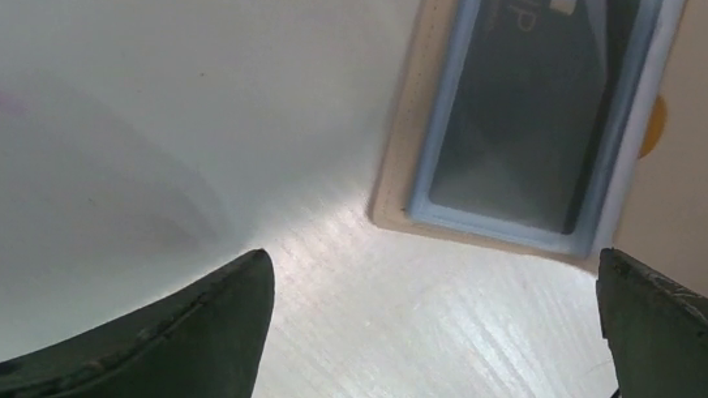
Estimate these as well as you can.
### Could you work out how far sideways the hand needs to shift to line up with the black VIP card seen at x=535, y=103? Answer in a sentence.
With respect to the gripper tips, the lateral displacement of the black VIP card seen at x=535, y=103 is 0.035 meters right.

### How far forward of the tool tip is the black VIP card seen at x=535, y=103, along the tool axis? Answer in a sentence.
Only counting the approach direction, the black VIP card seen at x=535, y=103 is forward of the fingertip plane by 0.067 meters.

